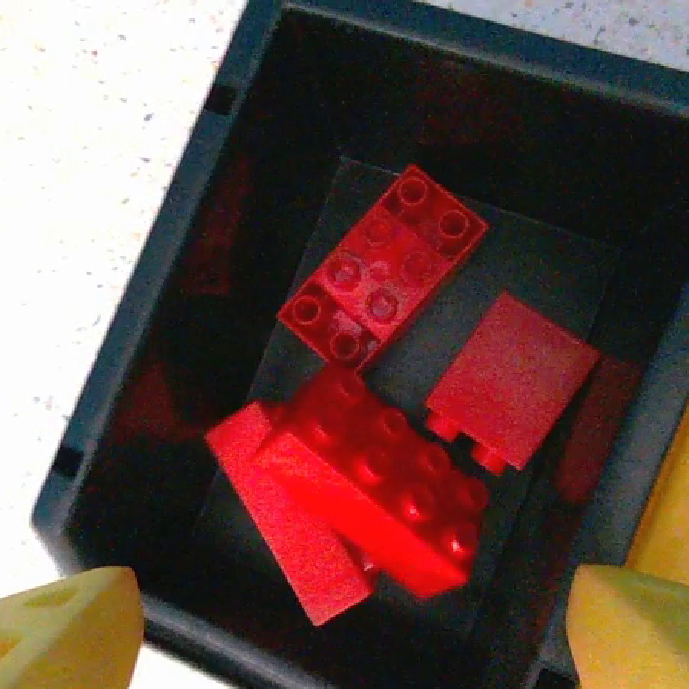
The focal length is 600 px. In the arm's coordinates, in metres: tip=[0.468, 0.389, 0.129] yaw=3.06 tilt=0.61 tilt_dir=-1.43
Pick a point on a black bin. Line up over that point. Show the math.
Black bin: at (382, 286)
Spot straight below the gripper: (390, 540)
Gap right in the picture ≈ -0.002 m
Gap up in the picture ≈ 0.073 m
Picture right, in the arm's axes = (cos(yaw), sin(yaw)) = (cos(3.06), sin(3.06)) = (-0.997, 0.082)
Picture up, in the arm's axes = (-sin(yaw), cos(yaw)) = (-0.082, -0.997)
Move = gap right × picture right + gap up × picture up = -0.002 × (-0.997, 0.082) + 0.073 × (-0.082, -0.997) = (-0.004, -0.073) m
Target = tip + move = (0.468, 0.389) + (-0.004, -0.073) = (0.464, 0.316) m
Distance to move = √((-0.004)² + (-0.073)²) = 0.073 m
Lined up before the move (within 0.02 m)? 0.073 ≥ 0.02, so no
